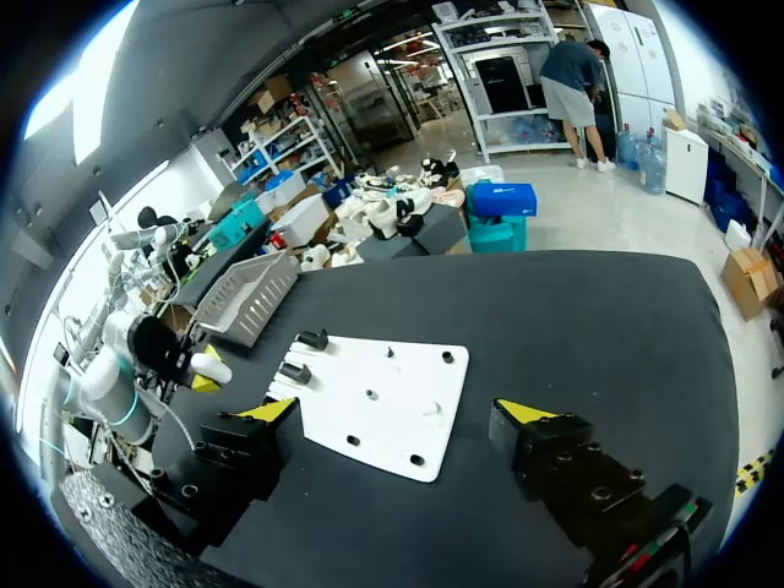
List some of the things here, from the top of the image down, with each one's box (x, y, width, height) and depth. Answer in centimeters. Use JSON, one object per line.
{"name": "white plastic bin", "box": [459, 165, 46, 22], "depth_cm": 144.8}
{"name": "blue box", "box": [473, 183, 64, 34], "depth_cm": 114.1}
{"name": "white plastic bin", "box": [272, 195, 56, 52], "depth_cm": 168.6}
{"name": "white shoe", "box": [368, 198, 30, 41], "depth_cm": 78.1}
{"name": "blue box", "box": [208, 200, 55, 51], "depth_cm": 132.9}
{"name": "gray plastic basket", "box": [194, 251, 104, 97], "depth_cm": 68.0}
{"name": "white plastic board", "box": [268, 336, 201, 147], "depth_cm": 28.0}

